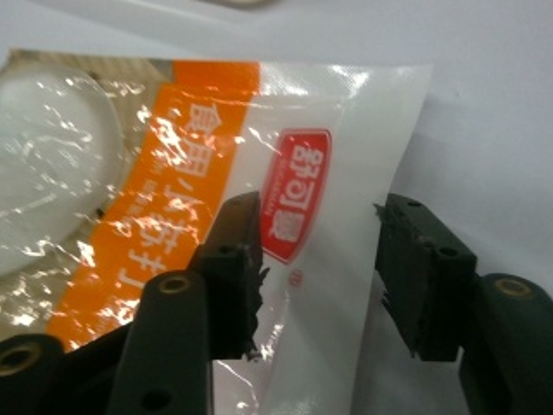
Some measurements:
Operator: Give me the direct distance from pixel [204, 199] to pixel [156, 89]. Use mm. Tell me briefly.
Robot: Just about 56 mm.
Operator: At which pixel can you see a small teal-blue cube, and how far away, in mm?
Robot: I don't see a small teal-blue cube.
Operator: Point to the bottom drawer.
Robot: I don't see the bottom drawer anywhere in the frame.
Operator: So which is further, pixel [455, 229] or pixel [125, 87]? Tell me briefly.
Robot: Pixel [125, 87] lies farther out.
